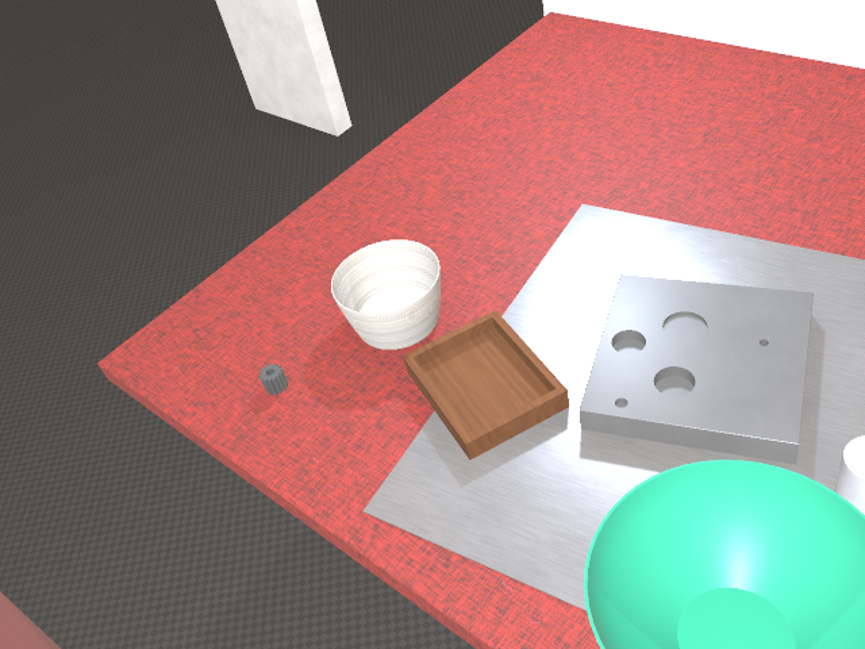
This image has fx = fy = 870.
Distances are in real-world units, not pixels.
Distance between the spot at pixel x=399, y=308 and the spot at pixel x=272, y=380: 14 centimetres
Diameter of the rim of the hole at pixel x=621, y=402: 1 centimetre
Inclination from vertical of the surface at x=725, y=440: 1°
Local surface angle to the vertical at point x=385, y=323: 9°
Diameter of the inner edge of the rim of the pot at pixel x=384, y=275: 10 centimetres
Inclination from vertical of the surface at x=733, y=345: 90°
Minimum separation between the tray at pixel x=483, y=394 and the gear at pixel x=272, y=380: 12 centimetres
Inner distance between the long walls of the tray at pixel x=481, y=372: 8 centimetres
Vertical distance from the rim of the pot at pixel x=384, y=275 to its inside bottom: 5 centimetres
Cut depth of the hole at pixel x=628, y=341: 1 centimetre
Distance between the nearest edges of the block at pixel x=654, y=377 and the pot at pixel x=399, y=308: 16 centimetres
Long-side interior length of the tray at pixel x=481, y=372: 11 centimetres
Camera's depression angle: 43°
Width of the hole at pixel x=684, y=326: 4 centimetres
